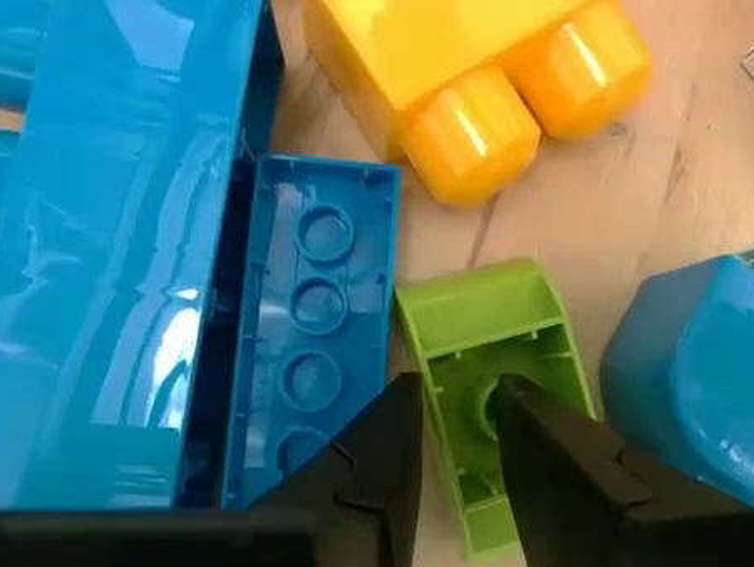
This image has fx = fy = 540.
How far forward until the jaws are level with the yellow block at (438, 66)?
The yellow block at (438, 66): 0.019 meters.

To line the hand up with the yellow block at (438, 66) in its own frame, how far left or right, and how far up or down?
Shift 0.005 meters to the left and 0.063 meters up.

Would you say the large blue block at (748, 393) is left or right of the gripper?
Should be right.

